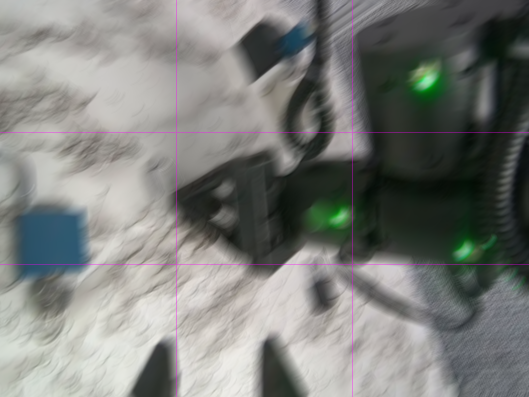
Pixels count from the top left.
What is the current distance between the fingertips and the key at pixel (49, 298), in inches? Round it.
6 inches from the fingertips.
